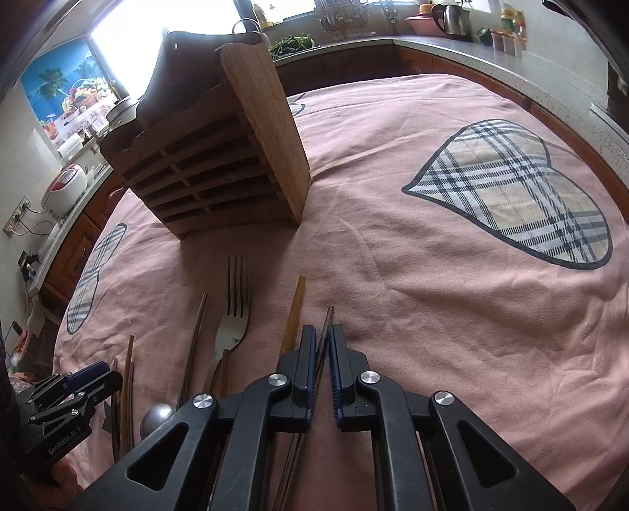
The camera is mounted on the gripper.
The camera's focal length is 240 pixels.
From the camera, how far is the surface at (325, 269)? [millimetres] ~150 mm
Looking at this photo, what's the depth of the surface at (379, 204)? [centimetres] ~16.8 cm
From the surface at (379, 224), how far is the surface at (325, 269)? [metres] ~0.048 m
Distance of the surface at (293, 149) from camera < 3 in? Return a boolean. false
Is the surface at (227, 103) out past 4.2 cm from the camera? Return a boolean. true
